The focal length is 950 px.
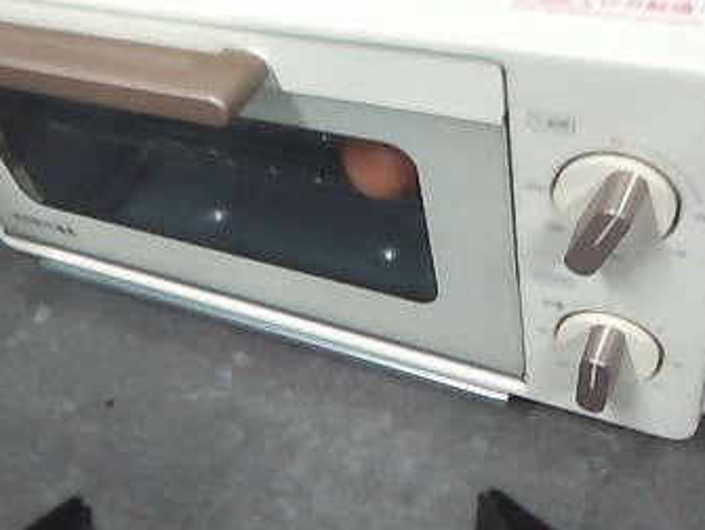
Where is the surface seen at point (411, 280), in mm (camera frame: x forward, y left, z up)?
(383, -24, -6)

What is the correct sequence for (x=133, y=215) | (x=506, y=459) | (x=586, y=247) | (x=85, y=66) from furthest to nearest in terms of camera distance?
(x=133, y=215) > (x=506, y=459) > (x=85, y=66) > (x=586, y=247)

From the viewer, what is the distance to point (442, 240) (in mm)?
345

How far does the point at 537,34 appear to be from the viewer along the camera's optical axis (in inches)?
10.43

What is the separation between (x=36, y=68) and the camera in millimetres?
322

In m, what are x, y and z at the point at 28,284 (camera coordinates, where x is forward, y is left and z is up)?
(0.529, 0.185, -0.011)

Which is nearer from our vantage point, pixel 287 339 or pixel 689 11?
pixel 689 11

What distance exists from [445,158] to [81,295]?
0.277m

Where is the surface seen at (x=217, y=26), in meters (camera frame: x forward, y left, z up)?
(0.307, 0.044, 0.077)

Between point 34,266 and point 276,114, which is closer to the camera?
point 276,114

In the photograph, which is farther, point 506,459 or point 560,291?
point 506,459

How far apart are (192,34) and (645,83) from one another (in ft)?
0.474

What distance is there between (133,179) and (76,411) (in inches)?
5.40

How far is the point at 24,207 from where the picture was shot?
473 mm

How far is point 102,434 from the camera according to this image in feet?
1.484

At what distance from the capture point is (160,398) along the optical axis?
46.0cm

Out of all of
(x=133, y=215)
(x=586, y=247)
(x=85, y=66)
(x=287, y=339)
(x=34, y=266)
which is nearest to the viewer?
(x=586, y=247)

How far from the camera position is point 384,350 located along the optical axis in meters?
0.419

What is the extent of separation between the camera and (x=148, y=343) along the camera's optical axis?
48.6 cm

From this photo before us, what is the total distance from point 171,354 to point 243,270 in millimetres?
79

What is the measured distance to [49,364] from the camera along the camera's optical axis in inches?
19.16

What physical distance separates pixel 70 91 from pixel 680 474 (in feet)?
0.918

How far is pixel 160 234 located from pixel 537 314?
18.5cm
